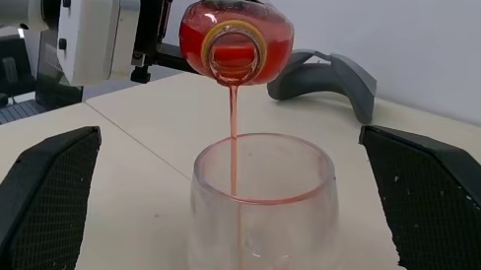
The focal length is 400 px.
The true width of the bottle @ (235, 41) is 5.9 centimetres.
The estimated depth of the bottle @ (235, 41) from the camera is 19.1 centimetres.
